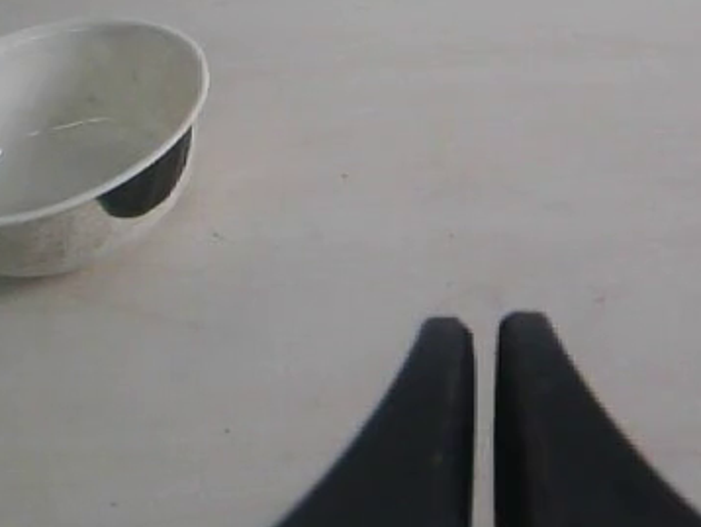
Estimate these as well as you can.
The side offset from the fingertips to the white bowl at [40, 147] works out to 186 mm to the left.
The range from the camera to the white bowl is 412 mm.
